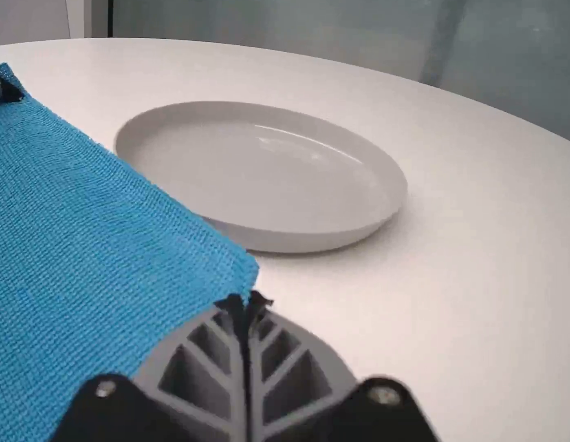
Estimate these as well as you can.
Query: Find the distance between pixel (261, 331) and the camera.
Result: About 4.1 inches from the camera.
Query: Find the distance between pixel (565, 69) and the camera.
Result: About 25.4 inches from the camera.
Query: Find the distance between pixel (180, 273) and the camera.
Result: About 5.7 inches from the camera.
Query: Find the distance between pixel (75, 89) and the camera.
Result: About 13.7 inches from the camera.
